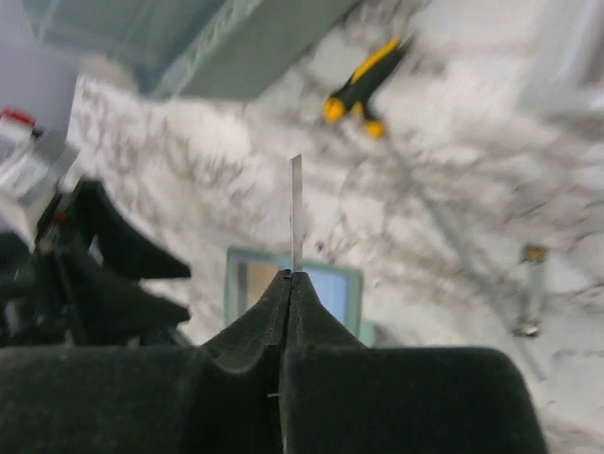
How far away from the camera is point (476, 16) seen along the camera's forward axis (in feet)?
0.852

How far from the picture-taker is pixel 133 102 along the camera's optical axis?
52.1 cm

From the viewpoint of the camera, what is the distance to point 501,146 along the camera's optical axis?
25.7 cm

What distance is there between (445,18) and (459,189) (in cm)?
12.1

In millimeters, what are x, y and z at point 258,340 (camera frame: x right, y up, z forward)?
(-9, -24, 83)

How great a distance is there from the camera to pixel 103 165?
582 mm

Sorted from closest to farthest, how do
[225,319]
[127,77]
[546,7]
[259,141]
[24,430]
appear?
[24,430] → [546,7] → [127,77] → [259,141] → [225,319]

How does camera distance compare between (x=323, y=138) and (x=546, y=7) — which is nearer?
(x=546, y=7)

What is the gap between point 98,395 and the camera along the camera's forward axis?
0.032 meters

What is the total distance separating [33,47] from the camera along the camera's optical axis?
0.235 m

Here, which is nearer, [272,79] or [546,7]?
[546,7]

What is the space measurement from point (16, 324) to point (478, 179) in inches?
14.87

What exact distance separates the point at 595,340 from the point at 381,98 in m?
0.219

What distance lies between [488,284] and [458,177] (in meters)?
0.078

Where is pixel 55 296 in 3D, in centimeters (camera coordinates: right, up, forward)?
(-18.0, -5.1, 28.6)

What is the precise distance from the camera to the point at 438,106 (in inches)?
11.01

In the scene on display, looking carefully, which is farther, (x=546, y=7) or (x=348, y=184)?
(x=348, y=184)

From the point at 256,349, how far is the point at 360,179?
0.259 m

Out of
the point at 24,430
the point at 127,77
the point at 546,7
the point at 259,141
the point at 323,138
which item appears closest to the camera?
the point at 24,430

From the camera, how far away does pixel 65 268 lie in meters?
0.272

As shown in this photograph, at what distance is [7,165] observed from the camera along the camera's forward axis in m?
0.247

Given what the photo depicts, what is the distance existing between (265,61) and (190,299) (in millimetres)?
291

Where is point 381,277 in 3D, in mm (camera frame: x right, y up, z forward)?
(65, -41, 317)
